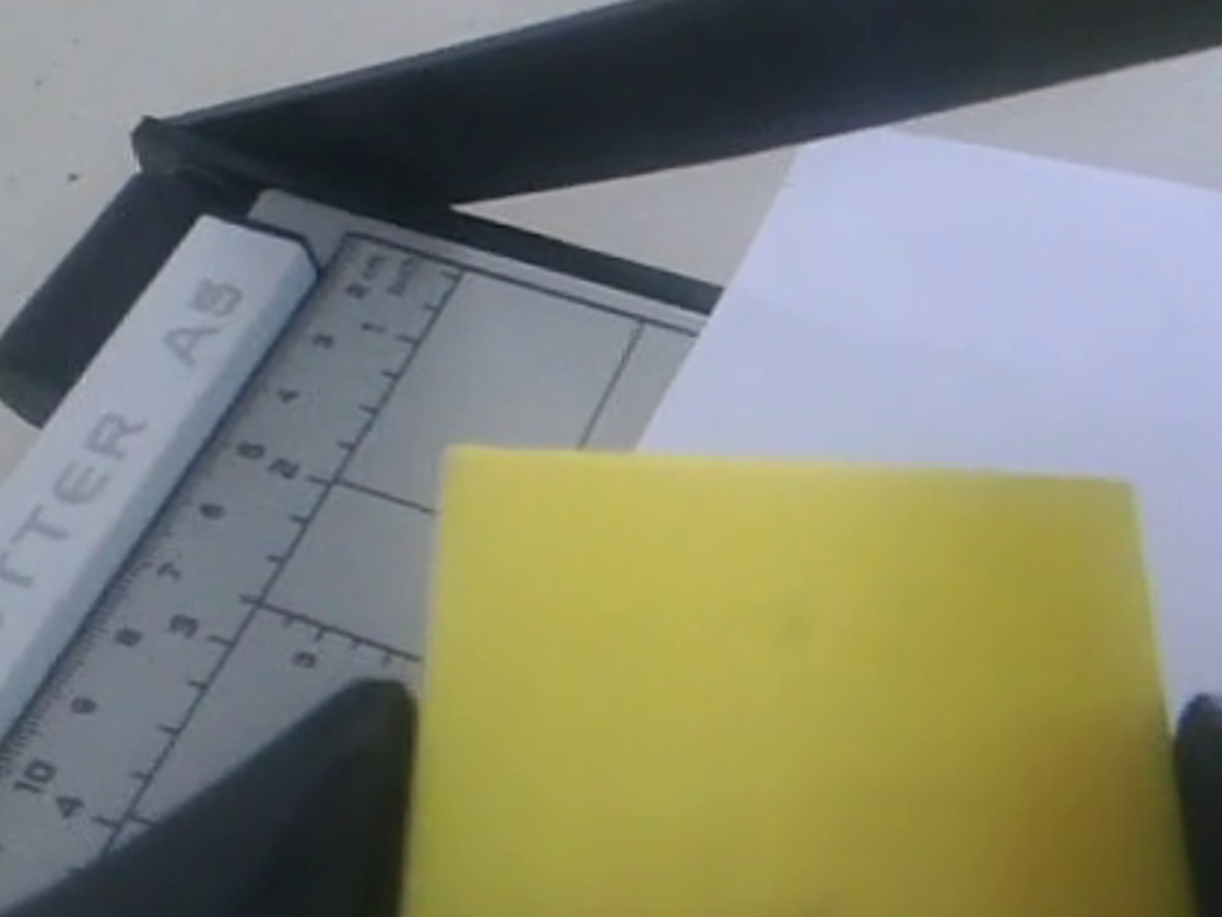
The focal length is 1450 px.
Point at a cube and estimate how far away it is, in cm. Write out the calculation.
Location: (791, 708)
Edges: (409, 841), (1179, 841)
Apparent size = 1179 - 409 = 770 px
Physical size ≈ 5.6 cm
Distance = focal length · physical size / apparent size = 1450 · 5.6 / 770 = 10.5 cm
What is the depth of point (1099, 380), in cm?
21.5
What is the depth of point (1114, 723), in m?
0.111
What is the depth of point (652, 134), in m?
0.196
